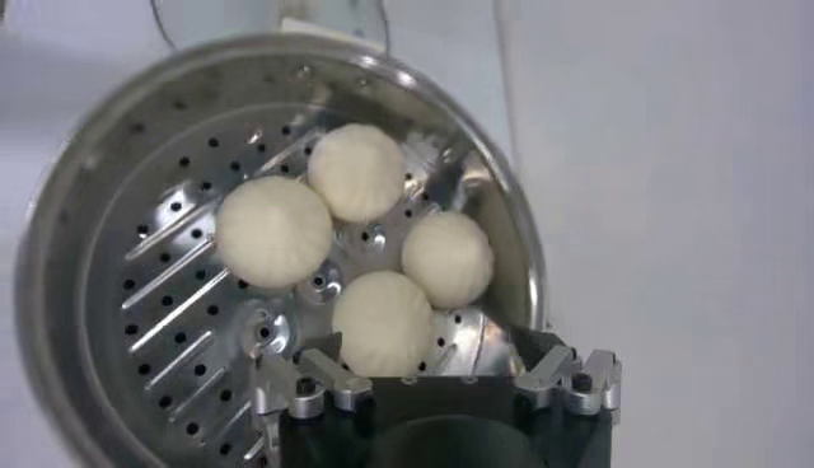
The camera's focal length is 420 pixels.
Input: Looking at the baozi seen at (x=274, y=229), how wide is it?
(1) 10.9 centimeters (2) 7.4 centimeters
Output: 2
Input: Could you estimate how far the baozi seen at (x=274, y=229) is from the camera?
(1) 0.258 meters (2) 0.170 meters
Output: 1
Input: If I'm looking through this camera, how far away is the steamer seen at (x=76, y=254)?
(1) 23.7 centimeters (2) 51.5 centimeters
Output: 1
